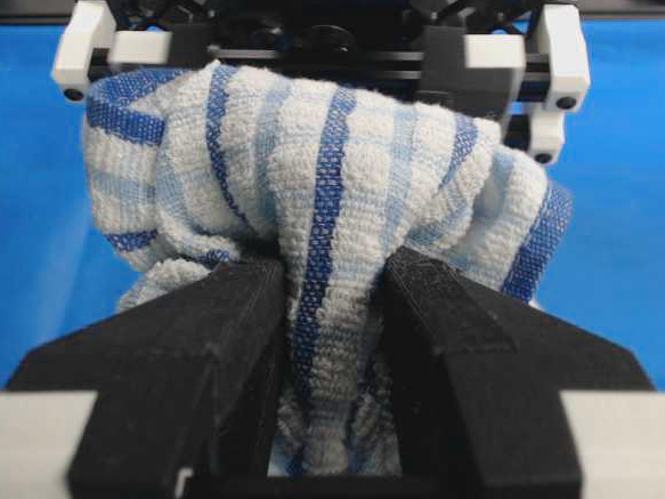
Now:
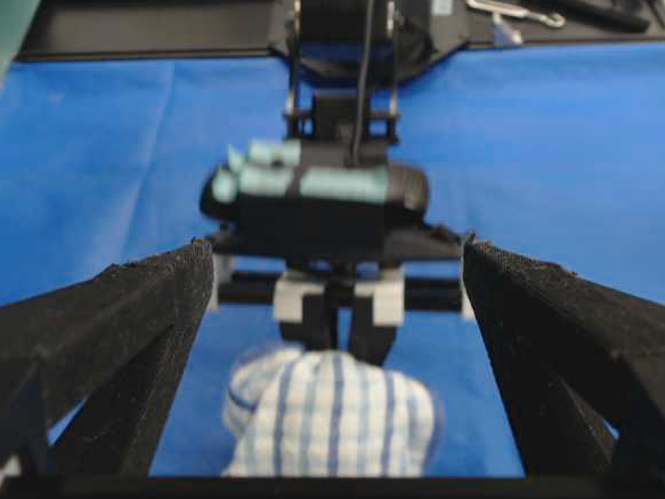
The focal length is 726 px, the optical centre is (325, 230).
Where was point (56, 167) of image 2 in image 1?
[2, 158]
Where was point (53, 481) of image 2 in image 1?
on the gripper
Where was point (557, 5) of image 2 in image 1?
out of view
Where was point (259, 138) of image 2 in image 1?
hidden
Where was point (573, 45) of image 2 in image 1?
[597, 17]
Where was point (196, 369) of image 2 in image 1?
hidden
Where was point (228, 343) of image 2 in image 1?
hidden
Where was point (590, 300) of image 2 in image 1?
on the gripper
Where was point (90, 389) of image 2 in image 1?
on the gripper
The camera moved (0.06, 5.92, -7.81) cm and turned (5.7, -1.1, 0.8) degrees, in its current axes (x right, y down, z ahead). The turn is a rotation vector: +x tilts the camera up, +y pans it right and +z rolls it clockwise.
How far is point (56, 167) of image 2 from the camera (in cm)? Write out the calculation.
Match in image 1: (2, 158)
Lens distortion: small
Without the rotation = (2, 158) rotated by (-5.7, 1.1, -0.8) degrees = (20, 235)
Disparity in y = 235 − 167 = 68 px
Pixels from centre = 235 − 230 = 5 px
Depth = (focal length × move down − pixels from centre × move ahead) ÷ disparity = (726 × 5.92 − 5 × (-7.81)) ÷ 68 = (4297.92 − (-39.05)) ÷ 68 = 4336.97 ÷ 68 = 63.8 cm
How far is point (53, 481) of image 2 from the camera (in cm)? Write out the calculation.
Match in image 1: it moves with the camera, so can't triangulate
Depth ≈ 9.5 cm
